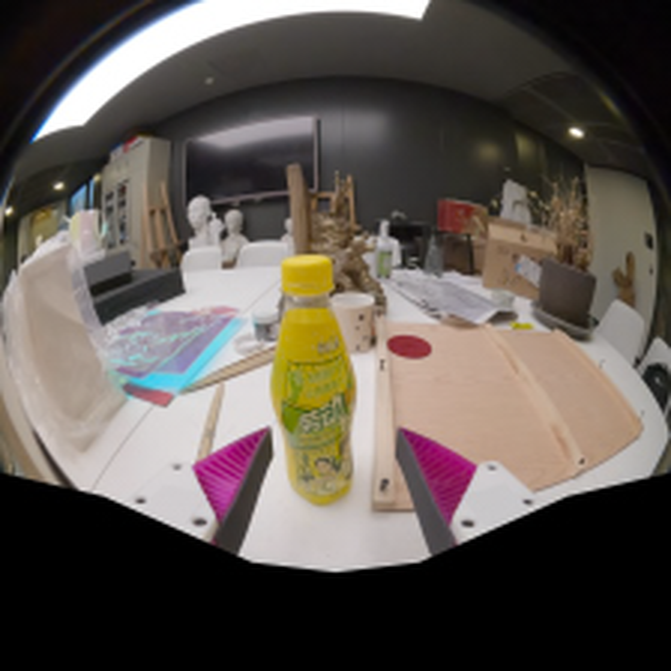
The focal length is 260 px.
Please compare the spot at 471,322 and the spot at 220,244 and say which is nearer to the camera. Reply in plain English.

I'd say the spot at 471,322.

Quick check: how far is the spot at 444,136 from the spot at 471,322? Reply in plain English.

About 102.0 inches, straight-line.

Is the spot at 336,190 at a shallower depth than the spot at 304,190? Answer yes or no.

no

From the viewpoint of this shot, is the spot at 289,549 under 3 inches away? Answer yes or no.

no

